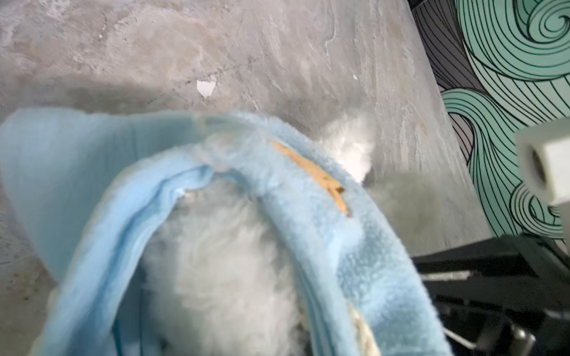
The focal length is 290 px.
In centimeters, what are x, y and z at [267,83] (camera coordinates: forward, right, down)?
(28.8, -1.9, -8.7)

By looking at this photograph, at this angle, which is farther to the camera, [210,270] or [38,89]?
[38,89]

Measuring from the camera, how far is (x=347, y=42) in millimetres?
429

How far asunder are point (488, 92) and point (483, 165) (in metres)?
0.142

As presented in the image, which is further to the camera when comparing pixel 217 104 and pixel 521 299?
pixel 217 104

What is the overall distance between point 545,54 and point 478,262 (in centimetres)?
60.6

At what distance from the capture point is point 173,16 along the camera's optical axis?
236 mm

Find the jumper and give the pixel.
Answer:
(78, 155)

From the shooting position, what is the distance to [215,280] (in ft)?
0.225

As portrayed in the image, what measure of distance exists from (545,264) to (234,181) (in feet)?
0.607

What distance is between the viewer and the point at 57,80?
16.3cm

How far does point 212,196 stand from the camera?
7.3cm

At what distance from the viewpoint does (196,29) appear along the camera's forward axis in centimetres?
24.9

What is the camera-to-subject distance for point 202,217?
0.071m

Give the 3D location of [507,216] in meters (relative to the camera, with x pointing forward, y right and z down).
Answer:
(0.624, 0.447, 0.074)

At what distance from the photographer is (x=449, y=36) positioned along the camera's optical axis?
2.276 ft

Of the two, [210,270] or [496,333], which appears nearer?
[210,270]

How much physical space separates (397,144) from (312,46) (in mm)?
182
